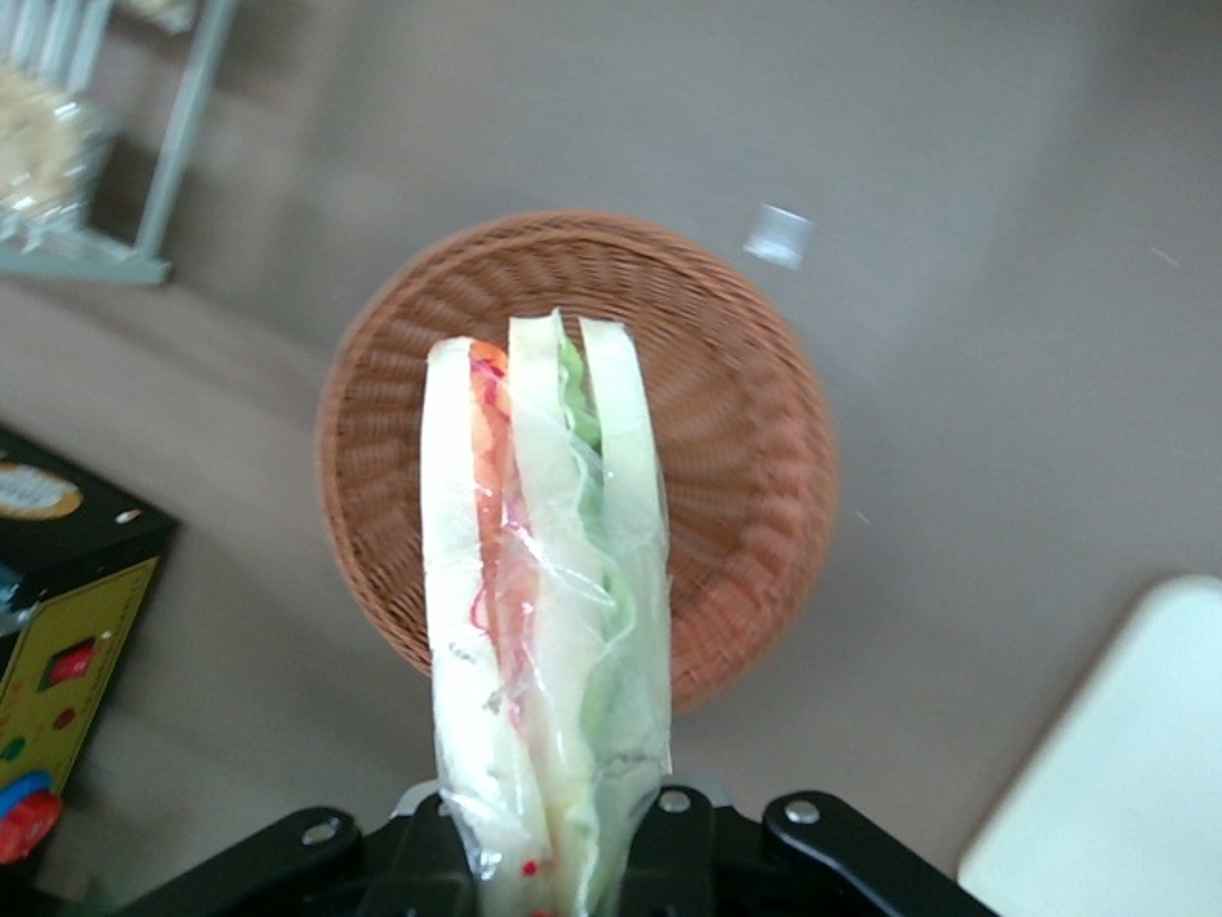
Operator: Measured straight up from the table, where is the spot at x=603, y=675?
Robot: Its height is 13.5 inches.
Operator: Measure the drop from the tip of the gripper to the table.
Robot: The tips are 12.1 inches up.
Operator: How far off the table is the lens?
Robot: The camera is at 18.1 inches.
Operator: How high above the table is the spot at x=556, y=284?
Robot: It's 0.7 inches up.
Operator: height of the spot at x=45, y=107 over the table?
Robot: It's 3.1 inches up.
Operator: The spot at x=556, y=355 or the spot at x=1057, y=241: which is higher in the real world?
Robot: The spot at x=556, y=355 is higher.
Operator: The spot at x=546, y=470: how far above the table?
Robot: It's 12.4 inches up.
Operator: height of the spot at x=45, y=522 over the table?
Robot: Its height is 3.1 inches.
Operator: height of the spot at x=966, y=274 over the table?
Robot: Its height is 0.0 inches.
